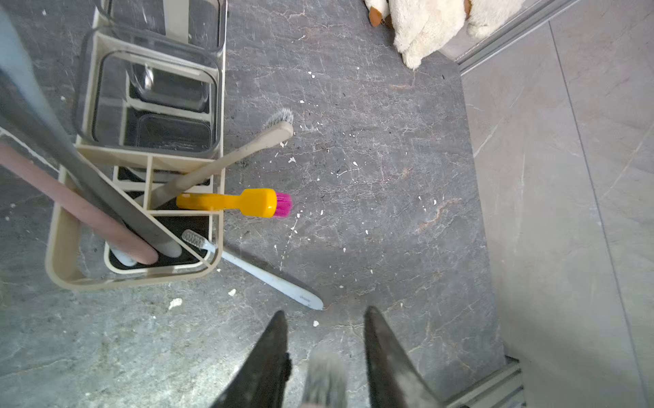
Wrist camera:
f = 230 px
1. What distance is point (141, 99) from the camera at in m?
~0.225 m.
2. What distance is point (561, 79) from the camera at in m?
~0.494 m.
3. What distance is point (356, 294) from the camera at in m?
~0.331 m.
